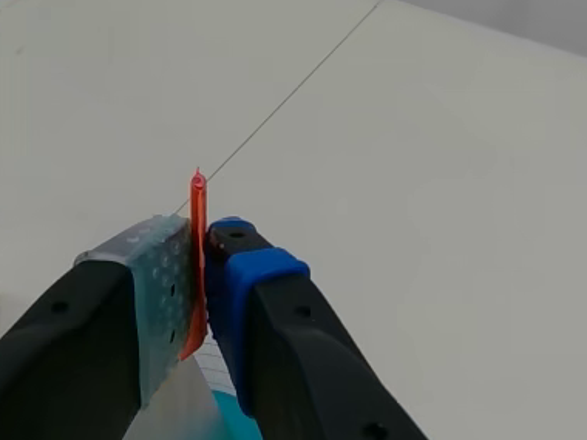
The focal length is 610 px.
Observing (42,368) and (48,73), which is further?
(48,73)

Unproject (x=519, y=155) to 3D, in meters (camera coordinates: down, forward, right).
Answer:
(-0.039, 0.375, 0.137)

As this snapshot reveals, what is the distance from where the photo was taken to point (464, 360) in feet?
0.953

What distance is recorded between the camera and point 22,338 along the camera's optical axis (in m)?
0.078

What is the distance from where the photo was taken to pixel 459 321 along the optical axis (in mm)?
303

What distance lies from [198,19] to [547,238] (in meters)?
0.299

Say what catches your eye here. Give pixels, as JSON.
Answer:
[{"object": "orange handle", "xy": [198, 212]}]

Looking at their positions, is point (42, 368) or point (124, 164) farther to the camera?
point (124, 164)

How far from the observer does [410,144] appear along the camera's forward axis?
0.381m

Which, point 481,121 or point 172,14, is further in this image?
point 172,14

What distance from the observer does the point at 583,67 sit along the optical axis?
1.401 ft

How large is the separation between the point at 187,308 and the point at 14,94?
0.349 metres

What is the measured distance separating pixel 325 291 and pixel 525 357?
10.1 cm

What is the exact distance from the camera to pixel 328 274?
321 millimetres

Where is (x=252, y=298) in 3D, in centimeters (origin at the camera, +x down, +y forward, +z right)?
(1.3, 10.0, -0.7)

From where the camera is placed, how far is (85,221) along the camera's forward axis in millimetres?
340

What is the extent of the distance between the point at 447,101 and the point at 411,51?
5.6 cm

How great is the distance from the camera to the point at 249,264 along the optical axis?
10.5 cm
